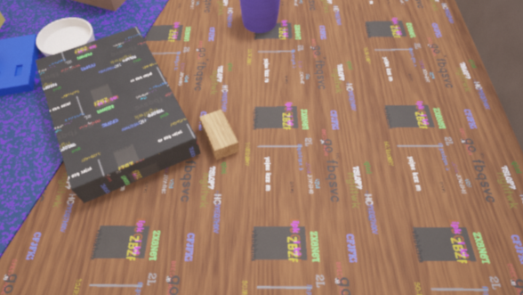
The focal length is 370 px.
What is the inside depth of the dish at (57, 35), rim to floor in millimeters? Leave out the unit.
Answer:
14
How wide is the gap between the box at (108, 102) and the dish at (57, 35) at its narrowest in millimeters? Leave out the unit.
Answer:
18
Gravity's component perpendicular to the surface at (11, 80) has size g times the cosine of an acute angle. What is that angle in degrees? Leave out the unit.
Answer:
1
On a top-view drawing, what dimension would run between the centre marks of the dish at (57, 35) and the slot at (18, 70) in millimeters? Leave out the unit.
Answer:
94
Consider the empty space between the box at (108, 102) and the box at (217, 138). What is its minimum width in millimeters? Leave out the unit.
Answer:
16
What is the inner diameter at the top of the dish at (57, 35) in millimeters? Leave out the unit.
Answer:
88
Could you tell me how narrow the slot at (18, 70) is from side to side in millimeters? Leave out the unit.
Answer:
11
